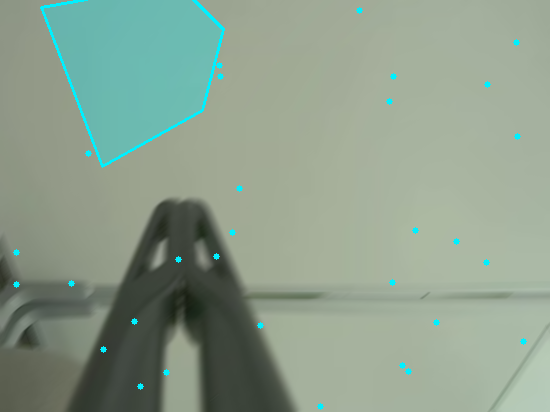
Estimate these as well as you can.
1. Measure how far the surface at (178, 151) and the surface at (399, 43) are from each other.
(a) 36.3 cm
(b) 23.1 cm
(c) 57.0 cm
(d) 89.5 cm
a
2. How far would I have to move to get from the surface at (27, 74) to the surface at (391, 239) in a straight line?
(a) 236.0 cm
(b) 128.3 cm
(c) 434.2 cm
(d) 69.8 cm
d
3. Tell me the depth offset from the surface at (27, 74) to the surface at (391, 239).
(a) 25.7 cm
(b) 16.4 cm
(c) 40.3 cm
a
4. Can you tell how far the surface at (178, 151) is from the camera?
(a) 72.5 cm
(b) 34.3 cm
a
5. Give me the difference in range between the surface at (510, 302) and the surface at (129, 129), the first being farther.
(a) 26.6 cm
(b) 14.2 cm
a
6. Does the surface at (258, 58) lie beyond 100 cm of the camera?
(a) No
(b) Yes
a
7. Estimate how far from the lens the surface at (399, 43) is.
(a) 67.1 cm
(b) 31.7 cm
a
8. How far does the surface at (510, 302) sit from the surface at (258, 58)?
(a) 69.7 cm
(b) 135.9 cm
a
